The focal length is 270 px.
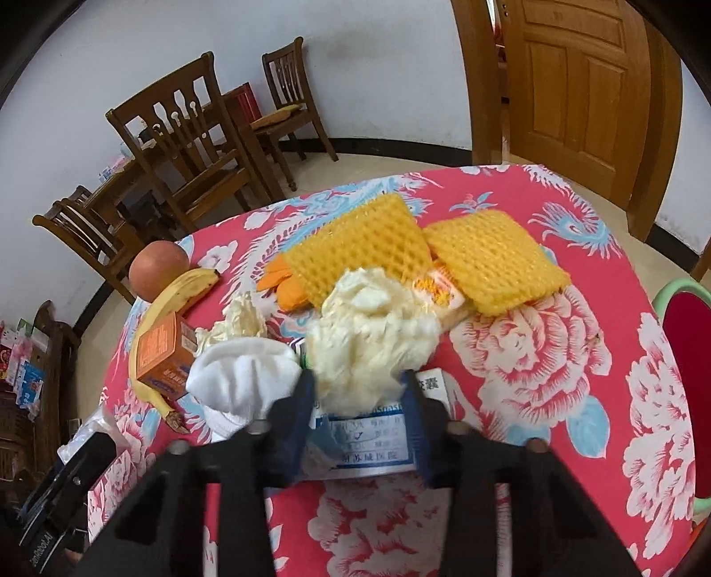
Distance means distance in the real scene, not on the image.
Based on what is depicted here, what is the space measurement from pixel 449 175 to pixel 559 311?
19.9 centimetres

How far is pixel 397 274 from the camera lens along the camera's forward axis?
14.7 cm

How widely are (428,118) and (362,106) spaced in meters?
0.42

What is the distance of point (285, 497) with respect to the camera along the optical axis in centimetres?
12.6

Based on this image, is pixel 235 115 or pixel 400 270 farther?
pixel 235 115

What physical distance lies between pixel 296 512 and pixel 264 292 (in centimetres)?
17.3

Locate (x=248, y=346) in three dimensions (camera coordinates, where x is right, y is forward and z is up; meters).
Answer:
(-0.055, 0.131, -0.019)

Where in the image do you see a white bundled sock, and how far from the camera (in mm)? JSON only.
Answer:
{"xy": [244, 373], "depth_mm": 119}

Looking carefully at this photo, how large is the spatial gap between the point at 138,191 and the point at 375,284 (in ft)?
7.78

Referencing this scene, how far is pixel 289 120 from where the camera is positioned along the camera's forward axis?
124.7 cm

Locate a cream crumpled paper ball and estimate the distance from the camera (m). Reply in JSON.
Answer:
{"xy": [369, 329], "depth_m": 0.115}

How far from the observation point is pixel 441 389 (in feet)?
0.41

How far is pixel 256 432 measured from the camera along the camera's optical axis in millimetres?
75

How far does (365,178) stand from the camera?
1397mm

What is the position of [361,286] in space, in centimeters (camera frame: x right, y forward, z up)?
(0.2, 12.2, 1.0)

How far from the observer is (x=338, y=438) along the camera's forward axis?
0.12m

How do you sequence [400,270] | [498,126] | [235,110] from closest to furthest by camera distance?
1. [400,270]
2. [235,110]
3. [498,126]

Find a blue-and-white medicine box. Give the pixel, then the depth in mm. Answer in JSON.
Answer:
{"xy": [371, 444], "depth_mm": 118}

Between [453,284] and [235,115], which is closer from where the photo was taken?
[453,284]

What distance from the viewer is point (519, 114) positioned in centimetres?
100.1
